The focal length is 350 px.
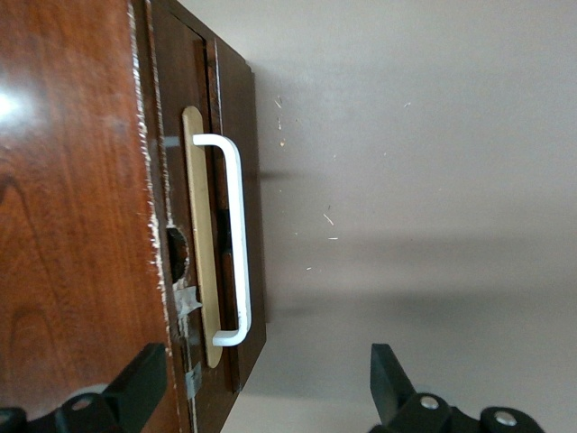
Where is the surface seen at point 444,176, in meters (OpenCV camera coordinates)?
(0.165, -0.047, 0.375)

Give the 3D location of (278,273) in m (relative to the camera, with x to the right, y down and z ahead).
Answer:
(-0.016, 0.065, 0.428)

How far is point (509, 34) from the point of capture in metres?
0.34

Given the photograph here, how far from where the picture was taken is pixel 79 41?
0.20 metres

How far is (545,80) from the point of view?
13.48 inches

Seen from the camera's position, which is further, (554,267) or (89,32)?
(554,267)

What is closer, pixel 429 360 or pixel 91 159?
pixel 91 159

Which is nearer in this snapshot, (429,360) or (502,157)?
(502,157)

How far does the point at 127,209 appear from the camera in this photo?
212 mm

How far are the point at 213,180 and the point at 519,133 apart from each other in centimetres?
31.1

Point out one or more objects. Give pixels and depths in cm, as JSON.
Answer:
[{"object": "handle", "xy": [237, 243], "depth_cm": 25.9}]

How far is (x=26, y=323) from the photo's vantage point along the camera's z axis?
9.60 inches

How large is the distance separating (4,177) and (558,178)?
47.9 centimetres

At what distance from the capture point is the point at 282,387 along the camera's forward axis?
456 mm

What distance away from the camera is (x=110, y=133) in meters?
0.20

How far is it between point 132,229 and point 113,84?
8.5 centimetres

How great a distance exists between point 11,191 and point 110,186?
0.07m

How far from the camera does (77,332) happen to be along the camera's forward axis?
238mm
